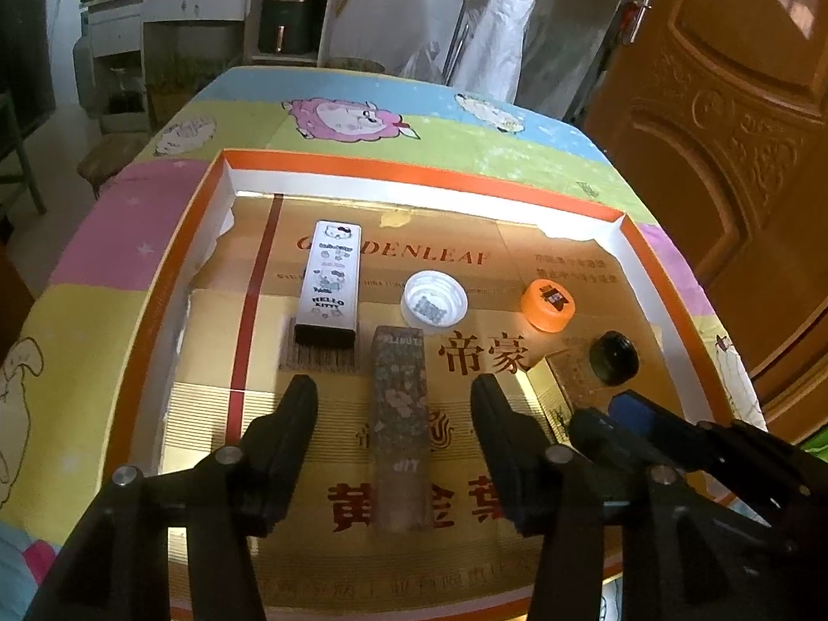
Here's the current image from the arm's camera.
<question>Based on this photo, what's the distance between the shallow orange-rimmed cardboard tray located at column 419, row 174 and the white cap located at column 434, row 301?</question>
<answer>About 94 millimeters</answer>
<question>Between the shallow orange-rimmed cardboard tray located at column 419, row 174 and the black cap located at column 615, row 357, what's closest to the camera?</question>
<answer>The black cap</answer>
<question>To grasp the Hello Kitty box located at column 330, row 282, what opening width is needed?</question>
<answer>About 25 millimeters</answer>
<question>How about the floral brown box located at column 399, row 426, does it exceed 50 millimeters across? (Y/N)</question>
<answer>N</answer>
<question>What's nearer the camera in this picture, the bright cartoon-sheep cloth located at column 353, row 120 or the orange cap located at column 549, row 304?</question>
<answer>The orange cap</answer>
<question>Does the floral brown box located at column 399, row 426 or the stool located at column 112, row 156 sit farther from the camera?</question>
<answer>The stool</answer>
